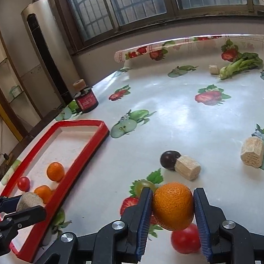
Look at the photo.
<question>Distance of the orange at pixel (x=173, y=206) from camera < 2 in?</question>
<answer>no</answer>
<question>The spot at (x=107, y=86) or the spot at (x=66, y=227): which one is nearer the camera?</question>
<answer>spot at (x=66, y=227)</answer>
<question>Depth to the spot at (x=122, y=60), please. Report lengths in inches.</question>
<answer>23.6</answer>
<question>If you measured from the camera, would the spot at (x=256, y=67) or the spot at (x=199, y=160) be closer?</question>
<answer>spot at (x=199, y=160)</answer>
